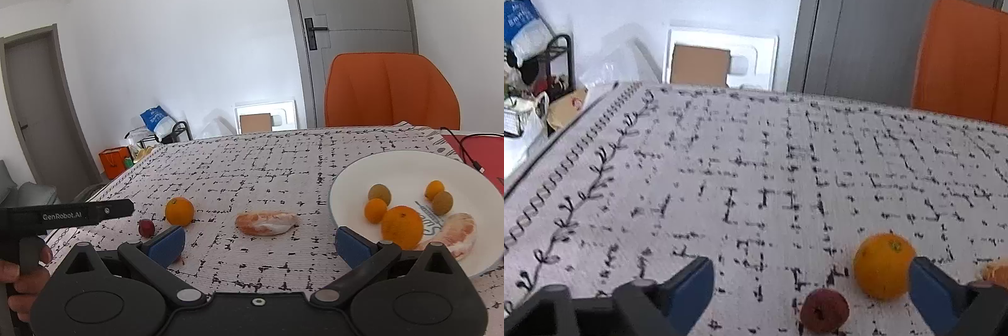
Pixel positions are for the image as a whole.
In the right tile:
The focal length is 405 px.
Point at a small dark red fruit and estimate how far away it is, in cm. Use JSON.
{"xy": [824, 311], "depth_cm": 19.2}
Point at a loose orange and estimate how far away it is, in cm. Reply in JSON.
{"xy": [884, 265], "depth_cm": 21.2}
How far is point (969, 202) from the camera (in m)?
0.326
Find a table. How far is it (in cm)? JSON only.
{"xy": [796, 153], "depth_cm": 35.2}
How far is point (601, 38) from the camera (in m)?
1.497
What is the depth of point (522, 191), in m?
0.237
